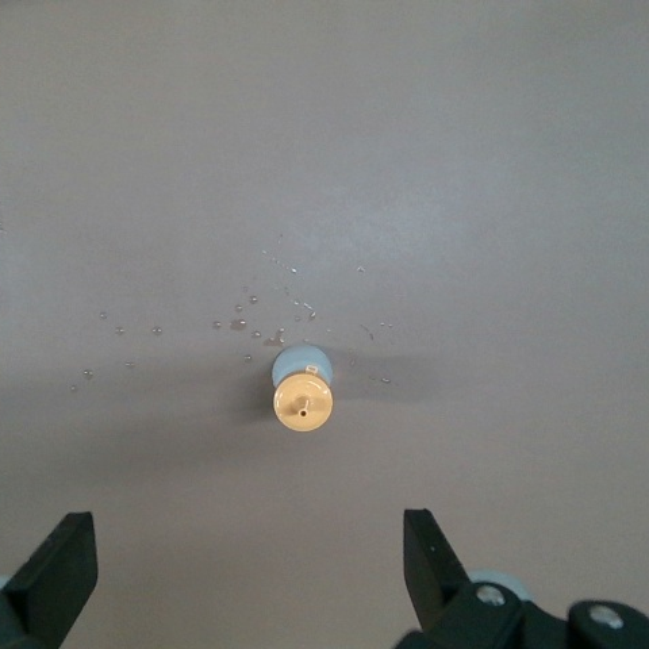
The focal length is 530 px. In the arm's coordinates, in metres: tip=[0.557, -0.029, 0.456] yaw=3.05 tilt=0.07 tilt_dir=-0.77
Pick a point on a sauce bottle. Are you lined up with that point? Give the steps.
Sauce bottle: pixel (302, 391)
Spot straight below the gripper: (293, 349)
Error right in the picture ≈ 0.012 m
Error up in the picture ≈ -0.020 m
Picture right, in the arm's axes = (cos(yaw), sin(yaw)) = (cos(3.05), sin(3.05)) = (-0.996, 0.091)
Picture up, in the arm's axes = (-sin(yaw), cos(yaw)) = (-0.091, -0.996)
Move = error right · picture right + error up · picture up = 0.012 · (-0.996, 0.091) + (-0.020) · (-0.091, -0.996) = (-0.010, 0.021) m
Goal = tip + move = (0.557, -0.029) + (-0.010, 0.021) = (0.547, -0.008) m
Distance to move = √((-0.010)² + 0.021²) = 0.023 m
Lined up (within 0.02 m)? 0.023 ≥ 0.02, so no
